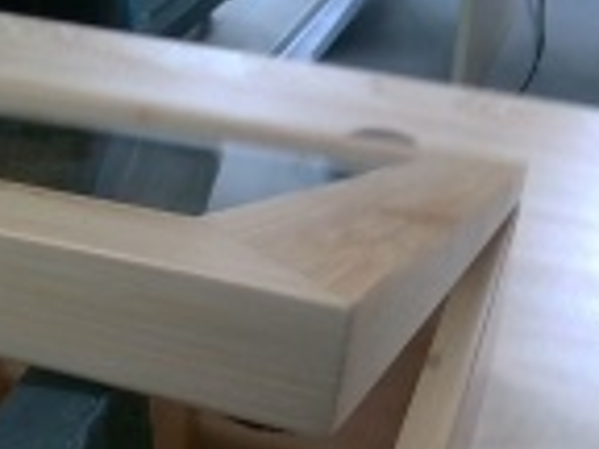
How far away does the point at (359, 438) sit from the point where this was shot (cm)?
approximately 25.6 centimeters
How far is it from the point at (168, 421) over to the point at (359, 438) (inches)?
approximately 2.3 inches
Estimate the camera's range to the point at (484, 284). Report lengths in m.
approximately 0.252 meters
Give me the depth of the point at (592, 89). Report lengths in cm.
approximately 192.9 centimeters
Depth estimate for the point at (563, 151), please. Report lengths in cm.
approximately 45.6 centimeters
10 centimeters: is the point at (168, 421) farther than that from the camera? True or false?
true
